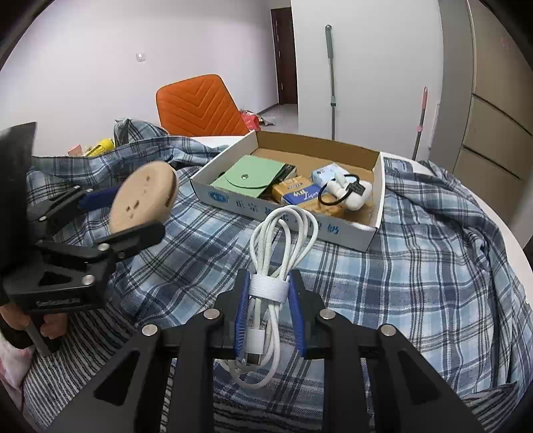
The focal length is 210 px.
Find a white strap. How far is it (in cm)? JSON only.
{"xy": [263, 286], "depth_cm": 11.1}
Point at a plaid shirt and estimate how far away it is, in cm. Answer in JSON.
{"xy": [433, 274], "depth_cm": 16.9}
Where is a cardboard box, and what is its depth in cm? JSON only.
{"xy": [309, 154], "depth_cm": 35.2}
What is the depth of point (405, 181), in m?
0.269
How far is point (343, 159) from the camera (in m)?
0.326
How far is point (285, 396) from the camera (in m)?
0.112
